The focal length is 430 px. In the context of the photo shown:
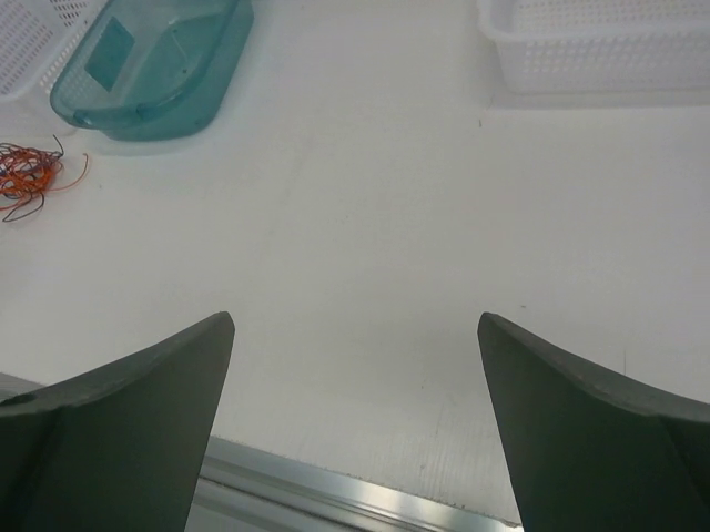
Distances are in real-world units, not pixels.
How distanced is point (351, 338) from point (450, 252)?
138mm

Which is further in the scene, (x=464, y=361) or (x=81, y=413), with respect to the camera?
(x=464, y=361)

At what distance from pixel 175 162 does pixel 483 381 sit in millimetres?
502

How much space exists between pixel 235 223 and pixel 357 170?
0.165m

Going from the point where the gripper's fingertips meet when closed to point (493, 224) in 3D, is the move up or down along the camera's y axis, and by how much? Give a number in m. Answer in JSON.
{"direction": "up", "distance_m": 0.063}

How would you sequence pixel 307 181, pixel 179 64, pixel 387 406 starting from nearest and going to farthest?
1. pixel 387 406
2. pixel 307 181
3. pixel 179 64

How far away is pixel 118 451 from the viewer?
3.10 inches

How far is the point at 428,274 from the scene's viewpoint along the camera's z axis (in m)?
0.449

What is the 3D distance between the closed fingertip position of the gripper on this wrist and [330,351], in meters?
0.291

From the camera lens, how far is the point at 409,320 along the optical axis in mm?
429

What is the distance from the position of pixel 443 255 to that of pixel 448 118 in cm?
20.2

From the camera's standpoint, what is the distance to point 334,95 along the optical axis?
2.012 ft

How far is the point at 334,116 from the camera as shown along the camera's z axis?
0.592 meters

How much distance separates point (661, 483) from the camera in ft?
0.199

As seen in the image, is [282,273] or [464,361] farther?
[282,273]

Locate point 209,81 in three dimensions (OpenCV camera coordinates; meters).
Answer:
(-0.209, -0.254, 0.592)

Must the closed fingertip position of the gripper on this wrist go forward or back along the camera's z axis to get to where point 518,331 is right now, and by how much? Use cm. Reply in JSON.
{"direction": "back", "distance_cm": 3.2}

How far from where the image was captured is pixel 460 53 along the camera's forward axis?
605mm

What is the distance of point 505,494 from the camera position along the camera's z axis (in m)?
0.345

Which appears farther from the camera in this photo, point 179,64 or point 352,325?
point 179,64

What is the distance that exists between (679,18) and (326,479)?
691mm

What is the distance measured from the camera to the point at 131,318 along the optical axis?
19.62 inches

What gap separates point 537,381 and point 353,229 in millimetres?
404

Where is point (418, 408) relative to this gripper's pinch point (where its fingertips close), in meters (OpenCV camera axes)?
(0.054, 0.111, 0.240)

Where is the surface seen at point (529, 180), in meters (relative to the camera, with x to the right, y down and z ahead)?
(0.188, -0.096, 0.482)

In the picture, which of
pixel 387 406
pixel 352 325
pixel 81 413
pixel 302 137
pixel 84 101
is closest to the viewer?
pixel 81 413

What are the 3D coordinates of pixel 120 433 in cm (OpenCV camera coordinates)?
(-4.5, 3.1, 7.9)
